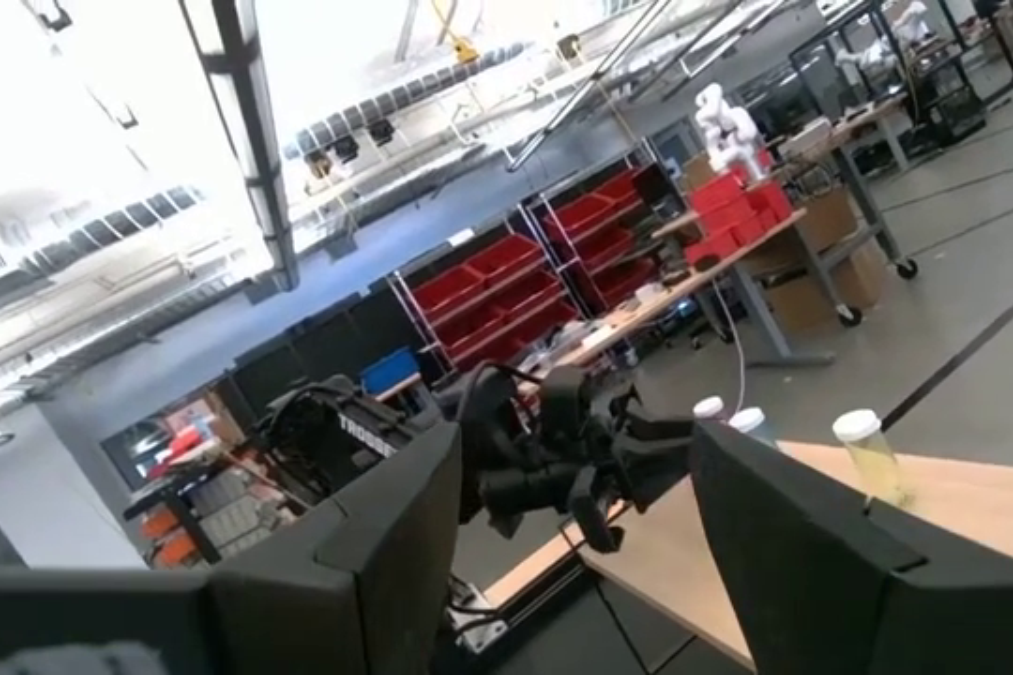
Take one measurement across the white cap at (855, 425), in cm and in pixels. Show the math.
Actual size ≈ 2.7 cm
Opposite edges: (836, 433), (878, 418)
Size in the image = √((878 − 836)² + (433 − 418)²) = 45 px
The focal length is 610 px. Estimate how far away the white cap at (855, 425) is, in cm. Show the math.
Depth = focal length × actual size ÷ size in the image = 610 × 2.7 ÷ 45 = 36.6 cm
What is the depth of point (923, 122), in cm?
470.5
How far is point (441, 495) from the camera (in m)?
0.09
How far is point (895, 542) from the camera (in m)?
0.06
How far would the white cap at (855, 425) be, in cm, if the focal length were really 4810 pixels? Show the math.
Depth = focal length × actual size ÷ size in the image = 4810 × 2.7 ÷ 45 = 288.6 cm
